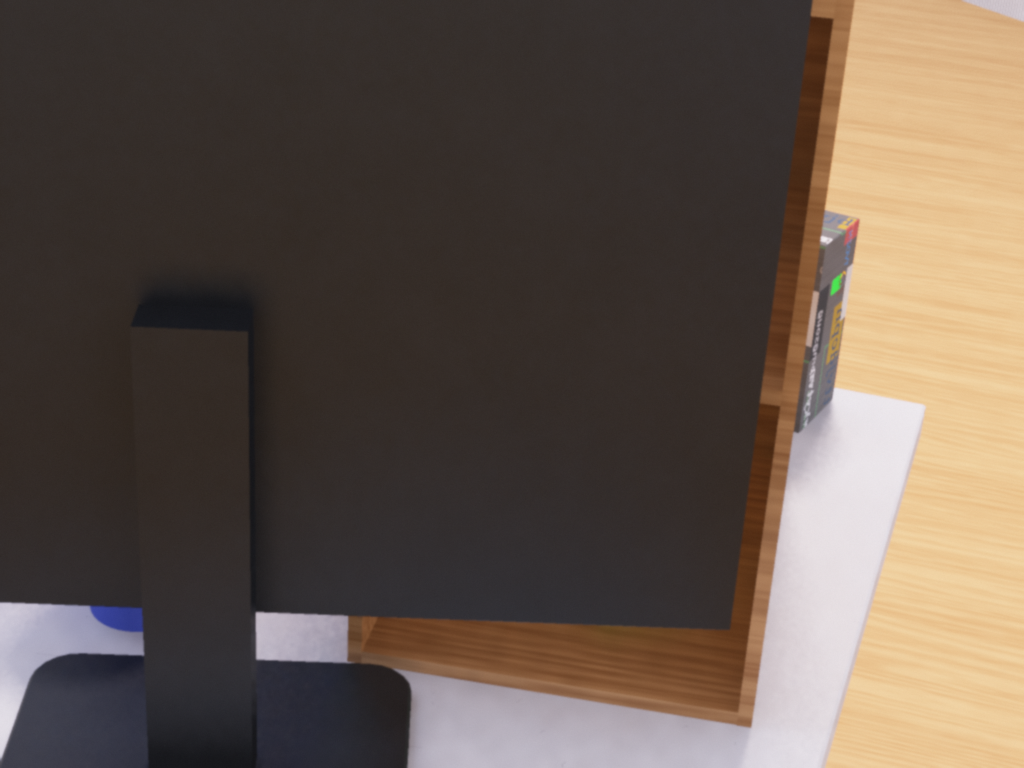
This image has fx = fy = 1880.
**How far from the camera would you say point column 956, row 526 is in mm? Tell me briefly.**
Maybe 2549 mm.

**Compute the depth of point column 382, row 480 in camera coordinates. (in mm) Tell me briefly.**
It's about 952 mm away.

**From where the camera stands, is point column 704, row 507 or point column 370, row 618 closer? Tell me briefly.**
Should be point column 704, row 507.

